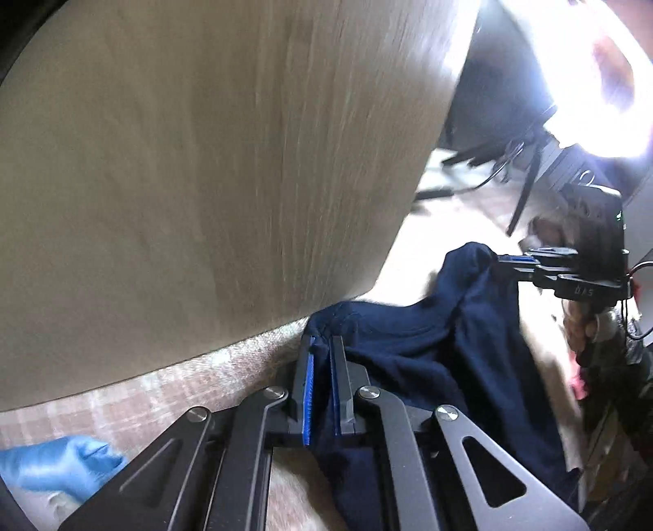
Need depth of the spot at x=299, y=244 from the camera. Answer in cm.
10 centimeters

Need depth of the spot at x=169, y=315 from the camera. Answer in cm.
9 centimeters

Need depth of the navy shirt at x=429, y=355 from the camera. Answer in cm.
14 centimeters

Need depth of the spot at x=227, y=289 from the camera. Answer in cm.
10 centimeters

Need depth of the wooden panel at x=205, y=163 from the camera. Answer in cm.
6 centimeters

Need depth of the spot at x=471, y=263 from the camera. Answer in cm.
18 centimeters

